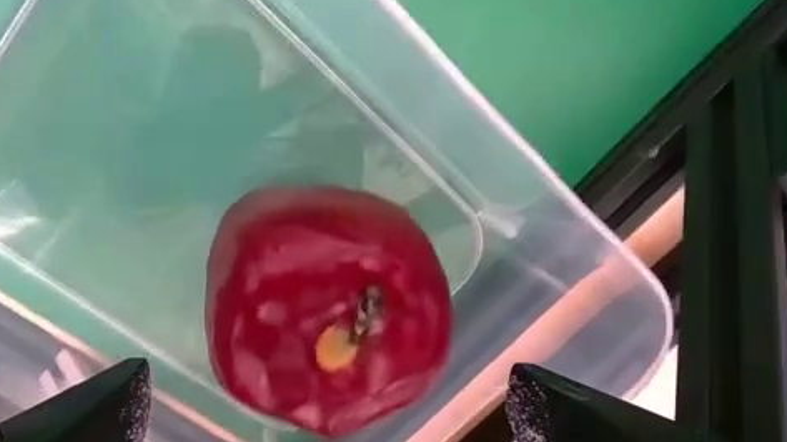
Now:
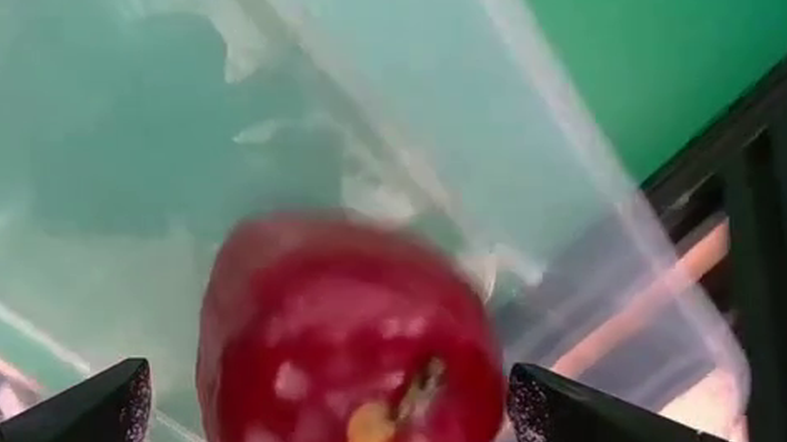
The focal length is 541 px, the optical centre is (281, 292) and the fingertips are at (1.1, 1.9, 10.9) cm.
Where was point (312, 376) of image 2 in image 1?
[287, 308]
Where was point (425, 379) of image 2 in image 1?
[366, 301]
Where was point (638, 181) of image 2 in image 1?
[612, 144]
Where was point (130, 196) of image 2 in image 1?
[172, 191]
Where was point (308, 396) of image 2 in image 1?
[284, 324]
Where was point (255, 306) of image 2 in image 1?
[237, 254]
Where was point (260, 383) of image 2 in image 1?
[246, 314]
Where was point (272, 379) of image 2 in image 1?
[255, 311]
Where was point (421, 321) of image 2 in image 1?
[373, 256]
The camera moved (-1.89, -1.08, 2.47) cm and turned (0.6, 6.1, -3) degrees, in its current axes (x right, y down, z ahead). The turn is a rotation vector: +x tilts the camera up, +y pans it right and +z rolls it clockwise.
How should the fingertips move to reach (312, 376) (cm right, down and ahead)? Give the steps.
Same point in image 1: (287, 308)
Lens distortion: small
Corrected for the turn = (287, 308) rotated by (-0.6, -6.1, 3) degrees = (228, 313)
Shift in x = 228 - 312 = -84 px
Pixels from centre = 228 - 281 = -53 px
Depth = (focal length × move right - pixels from centre × move ahead) / shift = (541 × (-1.89) - (-53) × 2.47) / (-84) = (-1022.49 - (-130.91)) / (-84) = -891.58 / (-84) = 10.6 cm
Right of the camera = (x - centre x) × depth / focal length = (312 - 281) × 10.6 / 541 = 0.6 cm
Down from the camera = (y - centre y) × depth / focal length = (376 - 292) × 10.6 / 541 = 1.6 cm
Offset = (right, down, depth) - fingertips = (0.6, 1.6, 10.6) - (1.1, 1.9, 10.9) = (-0.5, -0.3, -0.3) cm
Between the fingers? yes
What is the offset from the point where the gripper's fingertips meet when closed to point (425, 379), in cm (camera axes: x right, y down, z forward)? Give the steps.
Same point in image 1: (366, 301)
Lens distortion: small
Corrected for the turn = (366, 301) rotated by (-0.6, -6.1, 3) degrees = (307, 309)
Shift in x = 307 - 425 = -118 px
Pixels from centre = 307 - 281 = 26 px
Depth = (focal length × move right - pixels from centre × move ahead) / shift = (541 × (-1.89) - 26 × 2.47) / (-118) = (-1022.49 - 64.22) / (-118) = -1086.71 / (-118) = 9.2 cm
Right of the camera = (x - centre x) × depth / focal length = (425 - 281) × 9.2 / 541 = 2.4 cm
Down from the camera = (y - centre y) × depth / focal length = (379 - 292) × 9.2 / 541 = 1.5 cm
Offset = (right, down, depth) - fingertips = (2.4, 1.5, 9.2) - (1.1, 1.9, 10.9) = (1.3, -0.4, -1.7) cm
Between the fingers? yes
